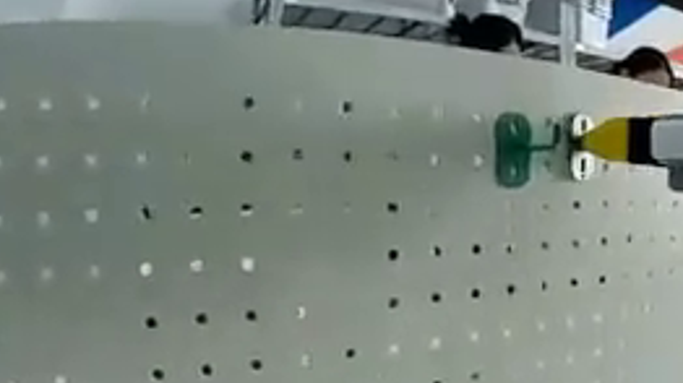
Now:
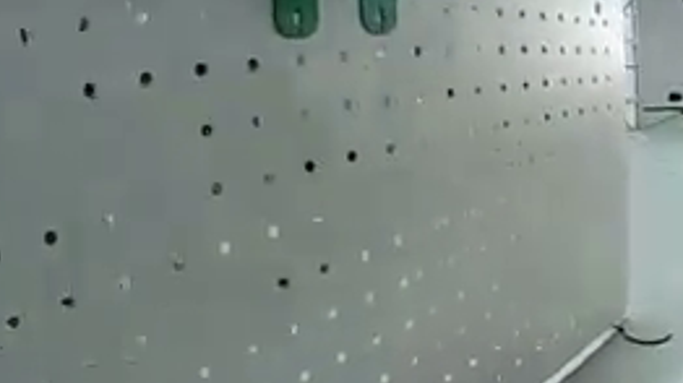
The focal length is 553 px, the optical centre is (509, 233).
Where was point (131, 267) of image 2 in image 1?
[314, 349]
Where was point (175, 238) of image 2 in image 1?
[355, 333]
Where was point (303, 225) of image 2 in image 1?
[463, 341]
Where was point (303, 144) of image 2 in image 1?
[472, 273]
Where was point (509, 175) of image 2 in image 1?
[650, 316]
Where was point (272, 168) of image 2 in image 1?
[443, 289]
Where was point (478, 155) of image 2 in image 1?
[623, 295]
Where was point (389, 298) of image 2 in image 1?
out of view
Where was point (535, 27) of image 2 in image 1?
out of view
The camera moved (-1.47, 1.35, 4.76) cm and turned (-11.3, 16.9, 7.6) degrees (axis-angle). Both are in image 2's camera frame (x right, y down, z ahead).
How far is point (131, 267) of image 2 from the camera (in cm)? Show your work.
Match in image 1: (314, 349)
Lens distortion: too large to triangulate
Depth ~ 18.5 cm
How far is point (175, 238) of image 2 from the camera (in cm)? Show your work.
Match in image 1: (355, 333)
Lens distortion: too large to triangulate
Depth ~ 20.1 cm
